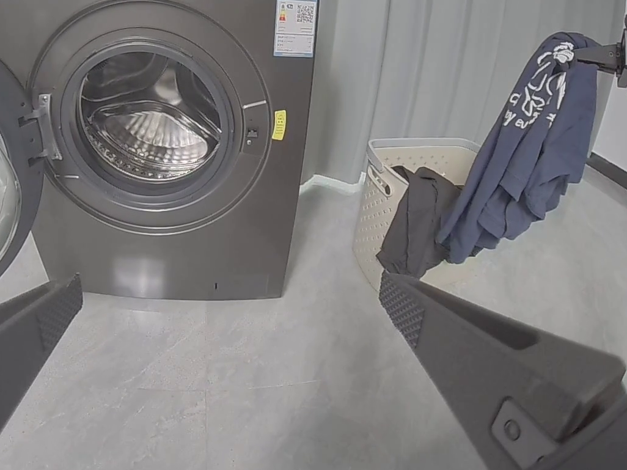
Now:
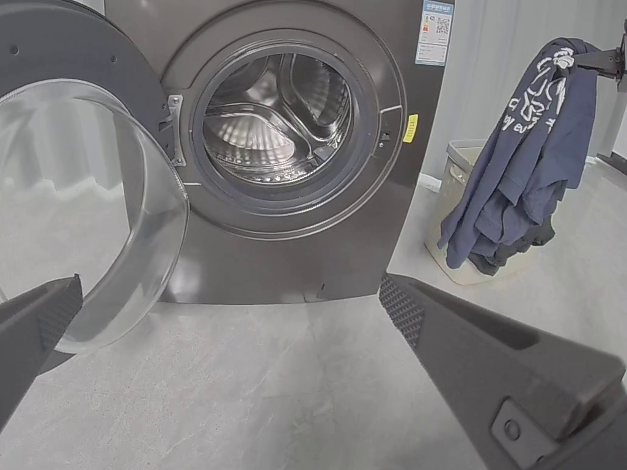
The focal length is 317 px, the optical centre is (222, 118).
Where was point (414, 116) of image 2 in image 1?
[281, 112]
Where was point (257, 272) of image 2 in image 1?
[146, 266]
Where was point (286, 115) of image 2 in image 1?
[192, 113]
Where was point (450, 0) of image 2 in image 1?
out of view
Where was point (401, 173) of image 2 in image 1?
[279, 172]
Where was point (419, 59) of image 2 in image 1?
[278, 51]
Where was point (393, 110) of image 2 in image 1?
[257, 106]
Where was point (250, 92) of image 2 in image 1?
[157, 90]
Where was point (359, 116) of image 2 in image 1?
[222, 112]
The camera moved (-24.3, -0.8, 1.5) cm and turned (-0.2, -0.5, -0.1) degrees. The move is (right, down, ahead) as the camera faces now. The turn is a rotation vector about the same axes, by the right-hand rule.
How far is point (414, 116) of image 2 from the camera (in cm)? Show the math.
Same point in image 1: (281, 112)
Lens distortion: too large to triangulate
Depth by eye ≈ 52.8 cm
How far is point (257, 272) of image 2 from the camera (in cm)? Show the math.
Same point in image 1: (146, 266)
Lens distortion: too large to triangulate
Depth by eye ≈ 65.6 cm
